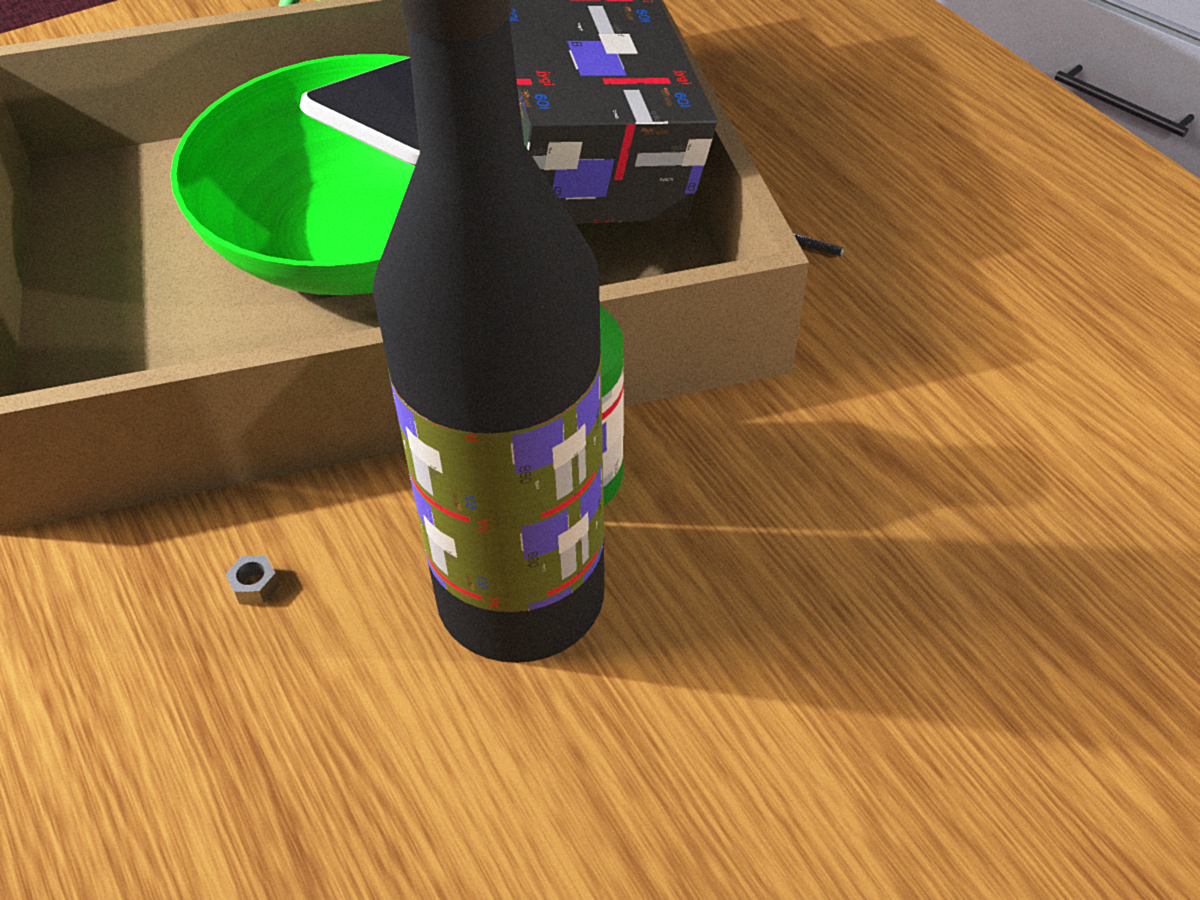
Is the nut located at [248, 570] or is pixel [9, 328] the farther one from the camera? pixel [9, 328]
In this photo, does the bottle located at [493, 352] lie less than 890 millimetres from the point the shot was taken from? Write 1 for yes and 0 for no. 1
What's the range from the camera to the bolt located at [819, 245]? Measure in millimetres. about 701 millimetres
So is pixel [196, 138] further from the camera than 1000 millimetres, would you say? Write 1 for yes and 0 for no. 0
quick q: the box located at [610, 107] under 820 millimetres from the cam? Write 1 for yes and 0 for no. 1
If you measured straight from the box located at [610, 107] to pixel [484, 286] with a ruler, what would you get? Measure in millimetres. about 250 millimetres
